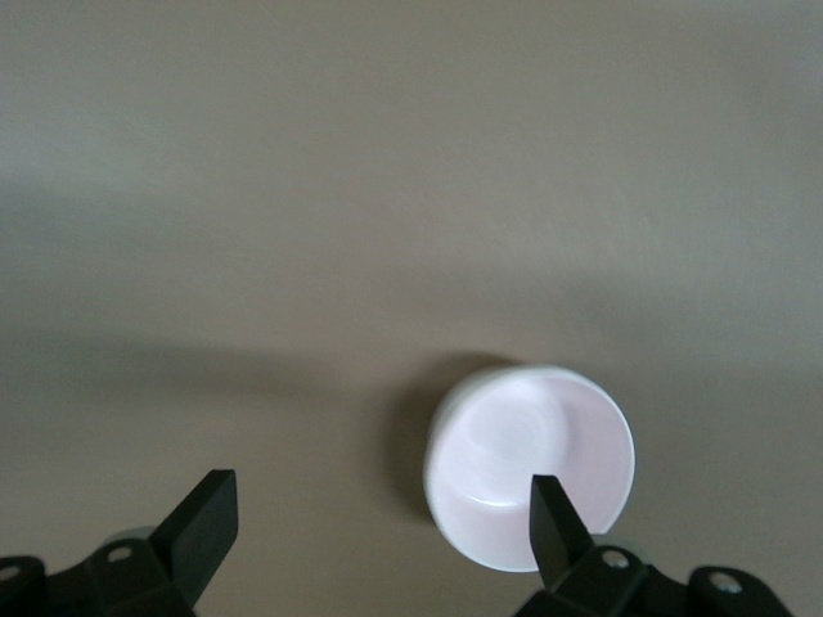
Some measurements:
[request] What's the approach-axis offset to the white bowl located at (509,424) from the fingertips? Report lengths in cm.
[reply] Roughly 11.9cm.
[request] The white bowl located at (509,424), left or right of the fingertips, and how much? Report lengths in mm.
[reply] Right: 64mm.
